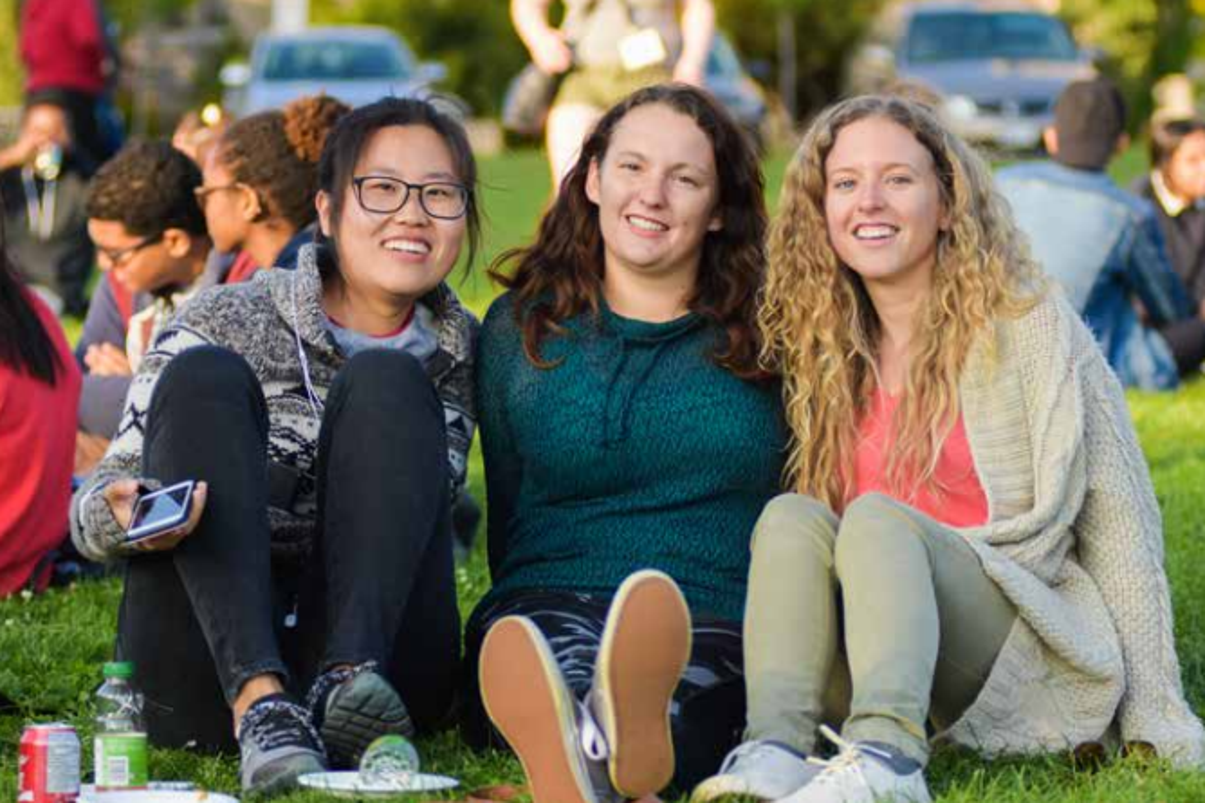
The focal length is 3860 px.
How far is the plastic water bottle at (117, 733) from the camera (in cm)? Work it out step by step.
Edge pixels: (121, 662), (120, 788)
Physical size ≈ 23.0 cm
Apparent size = √((121 − 120)² + (788 − 662)²) = 126 px
Depth = focal length × physical size ÷ apparent size = 3860 × 23.0 ÷ 126 = 704.6 cm
